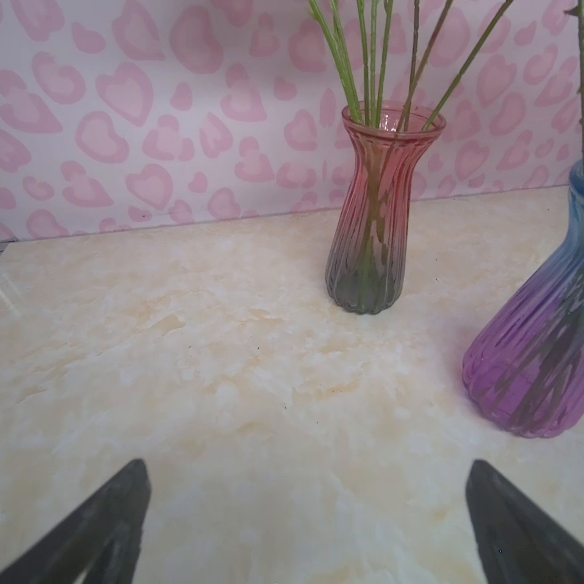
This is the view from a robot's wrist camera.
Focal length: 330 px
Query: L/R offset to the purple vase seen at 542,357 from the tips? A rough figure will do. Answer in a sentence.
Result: Taken left-right from the claw, the purple vase seen at 542,357 is located 8in right.
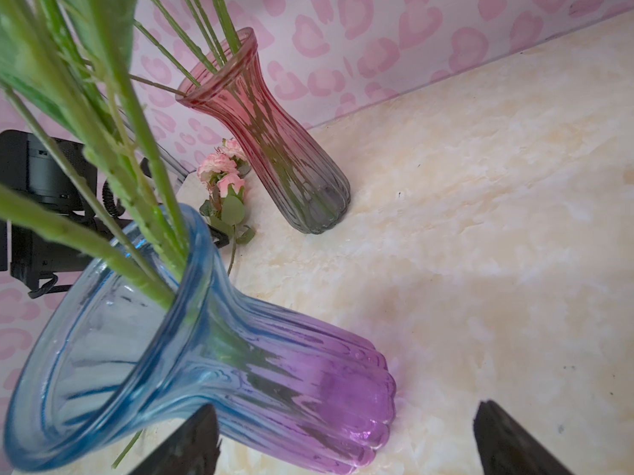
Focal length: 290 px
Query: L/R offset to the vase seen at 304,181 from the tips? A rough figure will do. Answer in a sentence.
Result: Taken left-right from the claw, the vase seen at 304,181 is located 2in left.
